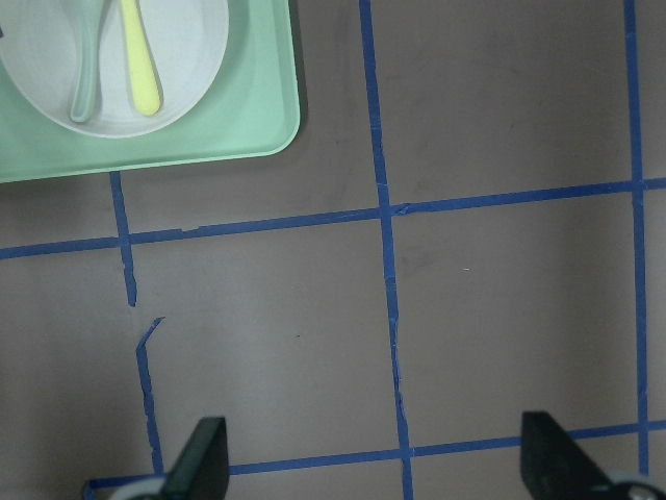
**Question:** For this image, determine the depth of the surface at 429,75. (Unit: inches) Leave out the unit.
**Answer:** 17.1

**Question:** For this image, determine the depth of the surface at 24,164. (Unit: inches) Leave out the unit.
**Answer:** 17.2

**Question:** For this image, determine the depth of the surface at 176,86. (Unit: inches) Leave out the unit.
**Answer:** 16.9

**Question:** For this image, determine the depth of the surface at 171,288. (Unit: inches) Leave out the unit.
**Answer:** 17.9

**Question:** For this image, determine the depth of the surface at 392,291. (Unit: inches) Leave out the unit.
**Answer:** 18.0

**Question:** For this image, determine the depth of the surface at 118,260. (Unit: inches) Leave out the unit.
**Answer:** 17.8

